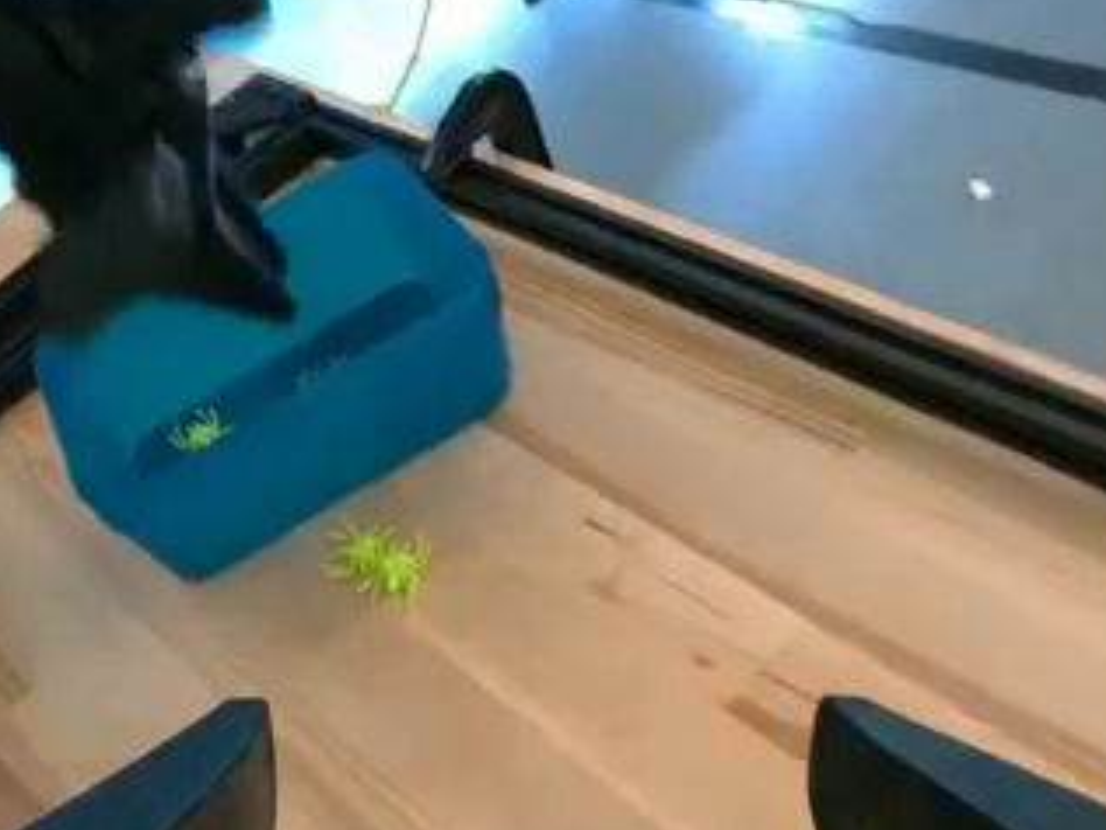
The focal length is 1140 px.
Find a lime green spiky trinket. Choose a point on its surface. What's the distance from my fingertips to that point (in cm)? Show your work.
Where the fingertips would meet: at (563, 743), depth ≈ 10.9 cm
Lime green spiky trinket: at (379, 562), depth ≈ 45.5 cm
Ahead = object depth − fingertip depth = 45.5 − 10.9 = 34.6 cm
Right of the fingertips ≈ -4.0 cm
Down from the fingertips ≈ -1.4 cm
Total distance = √(ahead² + right² + down²) = √(34.6² + (-4.0)² + (-1.4)²) = 34.9 cm
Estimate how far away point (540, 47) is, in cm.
229.0
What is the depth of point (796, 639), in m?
0.38
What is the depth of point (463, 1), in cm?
248.8
